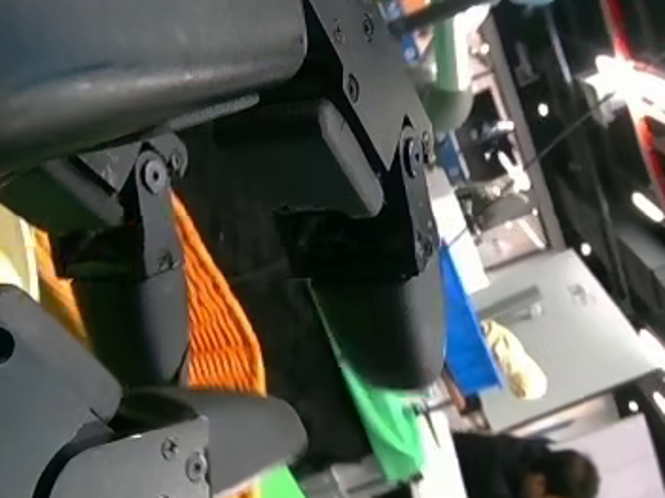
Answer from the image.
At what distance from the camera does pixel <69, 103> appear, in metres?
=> 0.065 m
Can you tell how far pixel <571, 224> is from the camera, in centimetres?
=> 613.4 cm
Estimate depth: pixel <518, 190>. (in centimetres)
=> 575.5 cm
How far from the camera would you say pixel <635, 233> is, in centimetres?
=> 584.8 cm
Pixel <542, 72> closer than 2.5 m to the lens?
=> no
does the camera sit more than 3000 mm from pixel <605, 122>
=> yes
